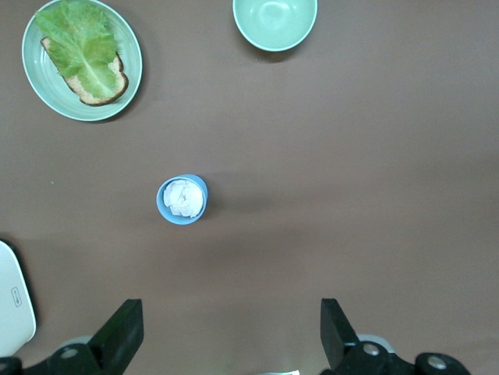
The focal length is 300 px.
Tell me which way, left or right, the TCP should go for the blue cup.
(a) left
(b) right
a
Find the depth of the blue cup.
(a) 22.0 centimeters
(b) 33.2 centimeters
(c) 50.1 centimeters
c
